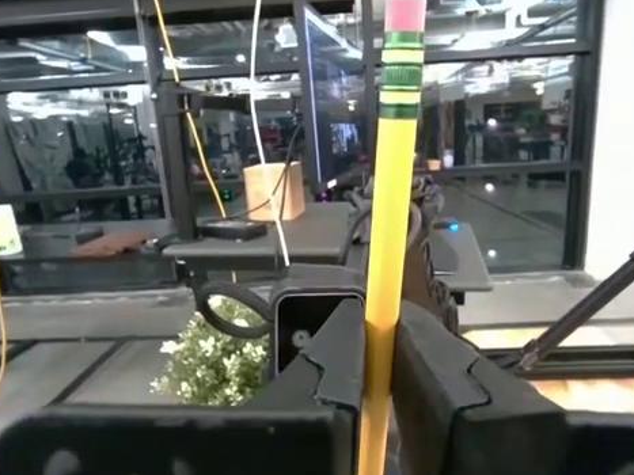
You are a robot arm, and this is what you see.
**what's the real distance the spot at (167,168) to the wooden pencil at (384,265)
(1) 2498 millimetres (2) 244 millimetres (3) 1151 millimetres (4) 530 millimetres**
(3) 1151 millimetres

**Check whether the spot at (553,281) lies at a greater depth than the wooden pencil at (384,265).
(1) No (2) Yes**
(2) Yes

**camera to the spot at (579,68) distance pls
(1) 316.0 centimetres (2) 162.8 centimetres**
(1) 316.0 centimetres

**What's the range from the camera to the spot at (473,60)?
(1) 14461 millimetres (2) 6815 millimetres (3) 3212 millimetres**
(3) 3212 millimetres

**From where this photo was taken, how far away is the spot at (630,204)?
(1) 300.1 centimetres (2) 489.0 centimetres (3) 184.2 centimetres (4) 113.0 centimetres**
(1) 300.1 centimetres

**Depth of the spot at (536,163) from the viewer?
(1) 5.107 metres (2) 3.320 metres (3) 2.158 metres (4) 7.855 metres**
(2) 3.320 metres

